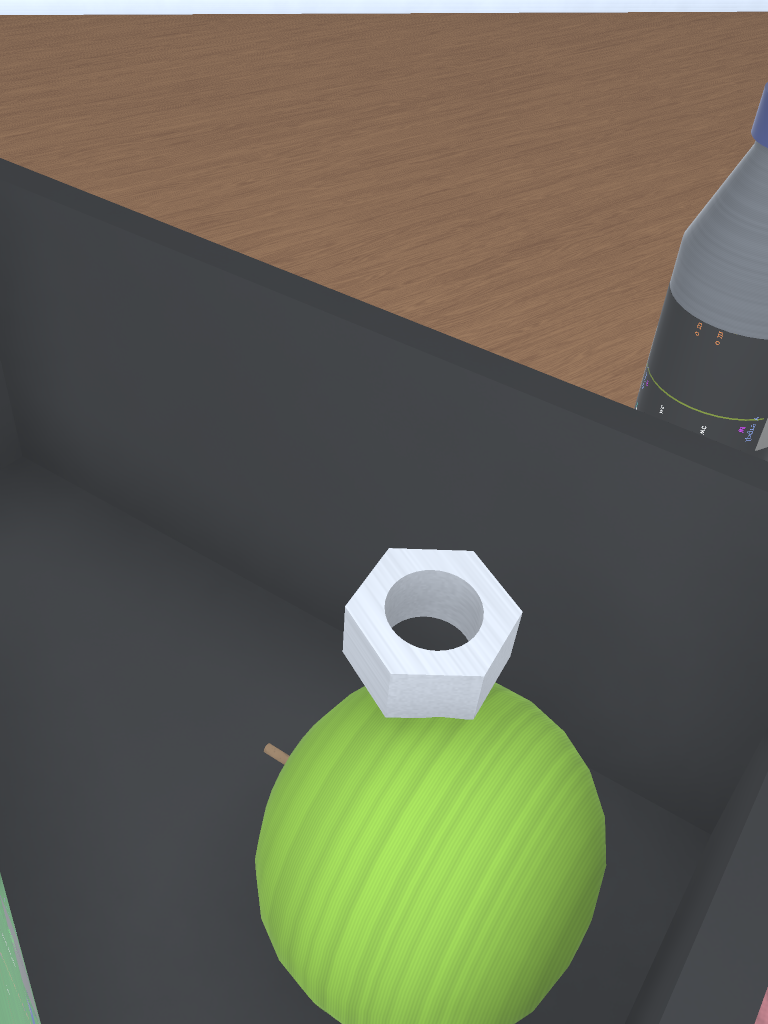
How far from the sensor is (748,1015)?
0.13 metres

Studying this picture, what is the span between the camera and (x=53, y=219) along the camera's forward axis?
30.0 centimetres

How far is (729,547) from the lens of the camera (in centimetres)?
22.8

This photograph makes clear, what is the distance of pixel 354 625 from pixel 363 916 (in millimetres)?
56

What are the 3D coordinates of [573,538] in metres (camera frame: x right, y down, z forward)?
(0.048, 0.007, 0.253)

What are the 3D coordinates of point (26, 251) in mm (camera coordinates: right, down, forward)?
(-112, -82, 316)

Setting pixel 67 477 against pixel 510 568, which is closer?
pixel 510 568

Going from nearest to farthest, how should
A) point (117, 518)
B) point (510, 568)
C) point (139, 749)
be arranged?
point (510, 568)
point (139, 749)
point (117, 518)

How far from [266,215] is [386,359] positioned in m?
1.90

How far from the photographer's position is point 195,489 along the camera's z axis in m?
0.34

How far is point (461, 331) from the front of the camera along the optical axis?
1.77 m

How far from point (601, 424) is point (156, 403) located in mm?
154

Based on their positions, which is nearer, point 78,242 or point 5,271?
point 78,242

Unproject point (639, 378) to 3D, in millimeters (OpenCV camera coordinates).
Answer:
(431, -225, 1693)

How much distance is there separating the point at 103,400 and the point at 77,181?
197.7cm

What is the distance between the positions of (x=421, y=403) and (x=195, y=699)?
0.395 ft

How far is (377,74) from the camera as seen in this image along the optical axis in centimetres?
272.4

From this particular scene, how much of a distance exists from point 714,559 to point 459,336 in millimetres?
1558

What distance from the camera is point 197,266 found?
0.905ft

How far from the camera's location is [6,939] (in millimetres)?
206

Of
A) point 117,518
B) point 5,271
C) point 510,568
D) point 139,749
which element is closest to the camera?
point 510,568

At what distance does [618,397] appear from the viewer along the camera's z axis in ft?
5.40
